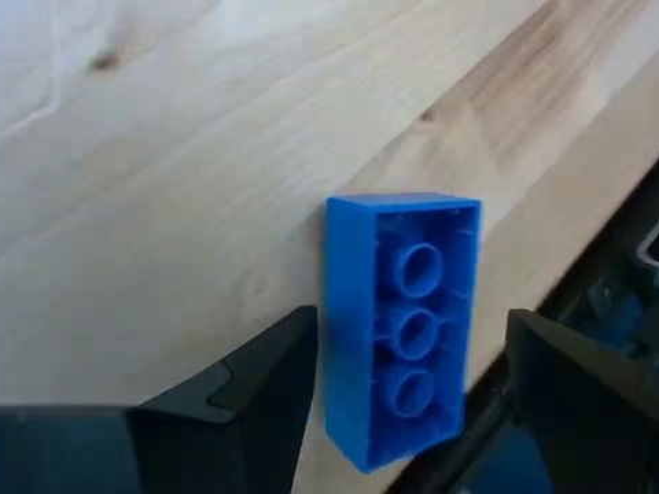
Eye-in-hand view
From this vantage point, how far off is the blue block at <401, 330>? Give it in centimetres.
10.3 cm

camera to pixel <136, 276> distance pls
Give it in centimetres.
9.4 cm

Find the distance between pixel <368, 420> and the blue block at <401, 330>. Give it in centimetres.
2.2 cm

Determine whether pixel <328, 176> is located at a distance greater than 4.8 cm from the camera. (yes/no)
Yes

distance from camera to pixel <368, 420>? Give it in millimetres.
99 mm

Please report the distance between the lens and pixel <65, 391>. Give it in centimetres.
9.2 cm

